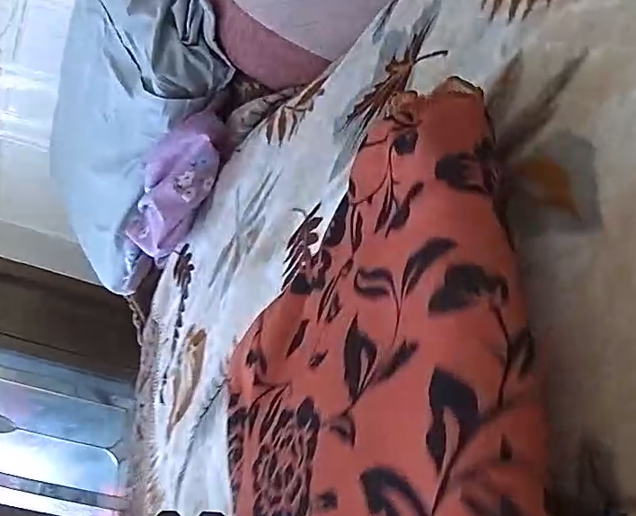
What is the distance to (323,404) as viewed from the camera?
9.46 inches

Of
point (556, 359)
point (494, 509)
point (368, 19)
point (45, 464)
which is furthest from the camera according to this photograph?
point (45, 464)

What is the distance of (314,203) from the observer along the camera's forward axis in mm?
464

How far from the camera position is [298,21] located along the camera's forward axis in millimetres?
587

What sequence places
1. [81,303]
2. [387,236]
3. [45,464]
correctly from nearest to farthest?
1. [387,236]
2. [45,464]
3. [81,303]

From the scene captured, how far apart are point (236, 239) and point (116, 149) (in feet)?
1.042

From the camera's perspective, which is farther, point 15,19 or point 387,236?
point 15,19

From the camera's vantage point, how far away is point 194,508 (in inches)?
19.02

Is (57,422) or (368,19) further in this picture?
(57,422)

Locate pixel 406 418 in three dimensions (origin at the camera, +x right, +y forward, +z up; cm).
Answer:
(2.8, 17.0, -5.1)

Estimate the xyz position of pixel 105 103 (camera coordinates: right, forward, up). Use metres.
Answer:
(-0.329, 0.790, 0.247)

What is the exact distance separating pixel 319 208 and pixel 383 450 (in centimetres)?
28.3

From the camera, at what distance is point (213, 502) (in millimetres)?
440

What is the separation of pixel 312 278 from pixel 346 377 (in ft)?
0.315

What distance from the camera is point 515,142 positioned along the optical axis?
255 millimetres

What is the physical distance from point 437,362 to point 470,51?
0.237 m

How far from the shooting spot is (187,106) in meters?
0.692

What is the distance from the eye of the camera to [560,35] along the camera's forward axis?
25.1 centimetres

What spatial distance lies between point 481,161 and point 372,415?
0.112 metres

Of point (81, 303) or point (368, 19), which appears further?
point (81, 303)

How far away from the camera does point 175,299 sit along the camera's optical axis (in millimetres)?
803

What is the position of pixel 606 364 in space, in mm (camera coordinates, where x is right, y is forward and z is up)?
(97, 166, -34)

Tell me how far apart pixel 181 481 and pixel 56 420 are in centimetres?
77.3
